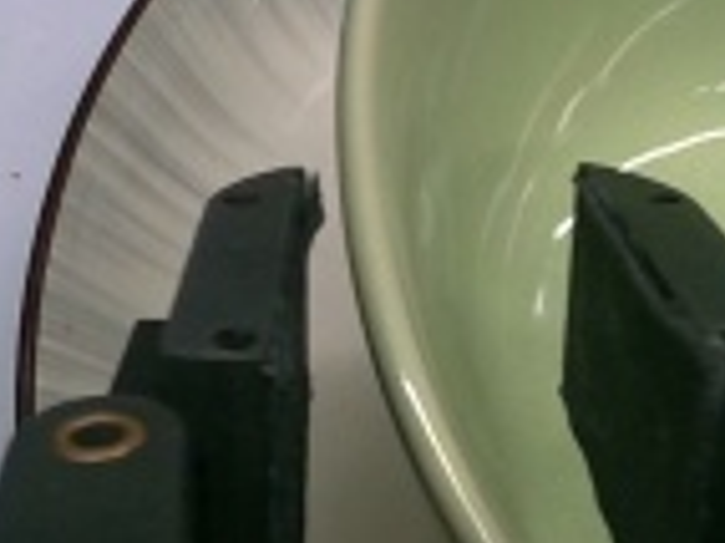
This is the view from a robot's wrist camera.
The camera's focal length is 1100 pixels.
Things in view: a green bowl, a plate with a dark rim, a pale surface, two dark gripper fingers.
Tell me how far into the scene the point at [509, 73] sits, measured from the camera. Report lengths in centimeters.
11.5 cm

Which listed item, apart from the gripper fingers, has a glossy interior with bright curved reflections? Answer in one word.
Bowl

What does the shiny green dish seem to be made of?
Glazed ceramic

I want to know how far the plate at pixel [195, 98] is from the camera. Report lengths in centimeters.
12.8 cm

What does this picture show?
Two dark gripper fingers are positioned on either side of the rim of a shiny green bowl, with a pale, dark-edged plate beneath it.

